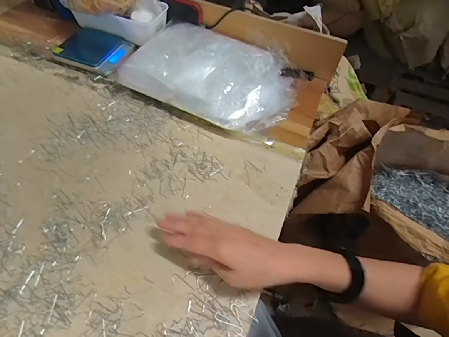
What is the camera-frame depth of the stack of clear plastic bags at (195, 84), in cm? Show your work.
Edge pixels: (142, 45), (291, 108)
Physical span parallel to the image plane ≈ 30.5 cm
Span in the image = √((291 − 142)² + (108 − 45)²) = 162 px
Focal length ≈ 290 px
Depth = focal length × physical span ÷ span in the image = 290 × 30.5 ÷ 162 = 54.6 cm
